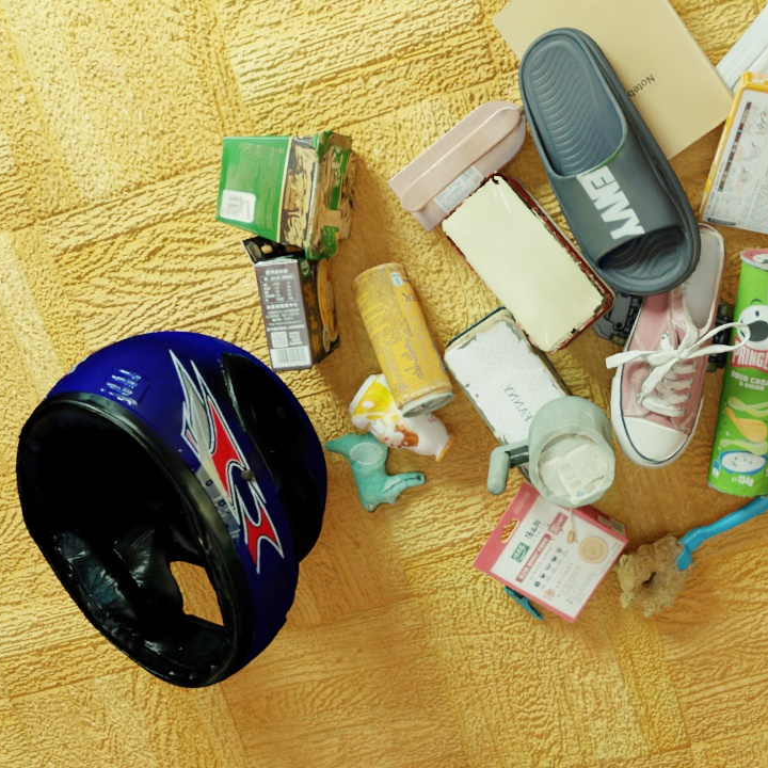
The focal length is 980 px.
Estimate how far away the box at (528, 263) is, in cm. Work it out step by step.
Opposite edges: (471, 195), (583, 332)
Real size across the view ≈ 16.8 cm
Apparent size = sqrt((583 - 471)^2 + (332 - 195)^2) = 177 px
Depth = focal length * real size / apparent size = 980 * 16.8 / 177 = 93.0 cm
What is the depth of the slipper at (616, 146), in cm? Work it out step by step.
Opposite edges: (541, 35), (669, 290)
Real size across the view ≈ 25.5 cm
Apparent size = sqrt((669 - 541)^2 + (290 - 35)^2) = 285 px
Depth = focal length * real size / apparent size = 980 * 25.5 / 285 = 87.7 cm
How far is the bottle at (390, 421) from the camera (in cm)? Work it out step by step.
Opposite edges: (357, 390), (442, 457)
Real size across the view ≈ 11.0 cm
Apparent size = sqrt((442 - 357)^2 + (457 - 390)^2) = 108 px
Depth = focal length * real size / apparent size = 980 * 11.0 / 108 = 99.8 cm
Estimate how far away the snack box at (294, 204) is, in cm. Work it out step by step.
Opposite edges: (217, 197), (352, 197)
Real size across the view ≈ 12.9 cm
Apparent size = 352 - 217 = 135 px
Depth = focal length * real size / apparent size = 980 * 12.9 / 135 = 93.6 cm
